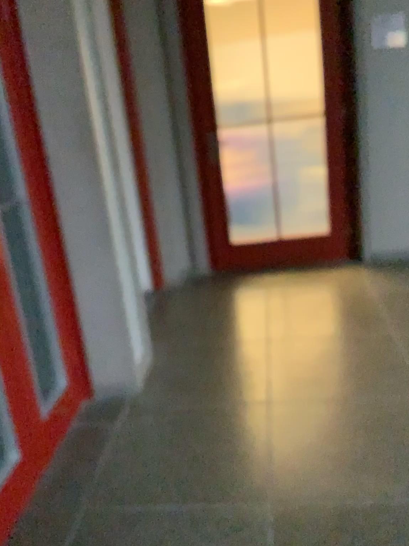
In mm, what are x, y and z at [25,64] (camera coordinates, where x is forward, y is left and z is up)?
(2431, 748, 872)

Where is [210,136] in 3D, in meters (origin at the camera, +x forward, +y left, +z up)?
(4.36, -0.04, 1.02)

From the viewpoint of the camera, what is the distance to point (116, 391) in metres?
2.91

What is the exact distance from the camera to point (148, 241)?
431 centimetres

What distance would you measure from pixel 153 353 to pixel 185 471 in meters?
1.09

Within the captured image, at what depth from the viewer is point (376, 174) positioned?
4.25 meters

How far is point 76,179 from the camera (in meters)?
2.60

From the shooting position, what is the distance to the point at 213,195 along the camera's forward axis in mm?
4486

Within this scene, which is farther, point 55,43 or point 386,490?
point 55,43

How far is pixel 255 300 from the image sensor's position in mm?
3947

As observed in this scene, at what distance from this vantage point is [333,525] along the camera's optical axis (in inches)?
75.8

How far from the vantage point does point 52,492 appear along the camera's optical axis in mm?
2244

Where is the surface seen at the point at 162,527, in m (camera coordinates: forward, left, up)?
(2.00, 0.14, -0.87)

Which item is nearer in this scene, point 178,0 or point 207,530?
point 207,530

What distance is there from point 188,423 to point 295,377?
61 centimetres

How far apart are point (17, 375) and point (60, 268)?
25.9 inches

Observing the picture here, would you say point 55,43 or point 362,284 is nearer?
point 55,43

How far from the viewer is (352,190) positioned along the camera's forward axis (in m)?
4.39

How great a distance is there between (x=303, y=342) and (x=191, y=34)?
2334mm

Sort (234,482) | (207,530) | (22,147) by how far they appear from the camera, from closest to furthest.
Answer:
(207,530) < (234,482) < (22,147)

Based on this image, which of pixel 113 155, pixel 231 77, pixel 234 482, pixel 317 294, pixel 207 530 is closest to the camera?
pixel 207 530

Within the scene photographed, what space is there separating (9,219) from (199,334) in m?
1.56

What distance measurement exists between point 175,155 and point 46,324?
217cm
